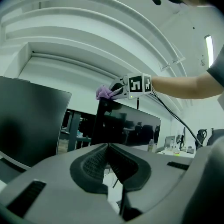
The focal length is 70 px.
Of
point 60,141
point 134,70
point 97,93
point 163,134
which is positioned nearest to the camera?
point 97,93

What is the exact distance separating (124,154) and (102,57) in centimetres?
89.3

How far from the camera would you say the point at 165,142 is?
97.0 cm

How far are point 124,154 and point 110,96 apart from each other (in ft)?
0.91

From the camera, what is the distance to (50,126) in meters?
0.17

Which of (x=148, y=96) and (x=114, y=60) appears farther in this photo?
(x=148, y=96)

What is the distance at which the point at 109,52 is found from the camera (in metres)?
0.71

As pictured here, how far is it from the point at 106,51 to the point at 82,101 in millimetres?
728

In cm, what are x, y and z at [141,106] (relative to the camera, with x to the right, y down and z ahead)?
(52.1, -9.7, 113.6)

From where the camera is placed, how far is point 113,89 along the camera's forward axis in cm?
31.7

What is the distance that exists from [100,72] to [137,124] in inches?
31.61

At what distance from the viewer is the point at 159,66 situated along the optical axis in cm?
83.4

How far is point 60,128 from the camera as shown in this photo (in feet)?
0.62

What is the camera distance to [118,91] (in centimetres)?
29.8

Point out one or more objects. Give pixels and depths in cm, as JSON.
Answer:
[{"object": "cloth", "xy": [104, 93], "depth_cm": 31.2}]

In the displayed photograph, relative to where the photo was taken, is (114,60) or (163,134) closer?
(114,60)

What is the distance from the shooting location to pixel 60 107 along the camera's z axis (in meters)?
0.20

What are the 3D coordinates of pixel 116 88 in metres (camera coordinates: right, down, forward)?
(0.021, -0.117, 0.314)
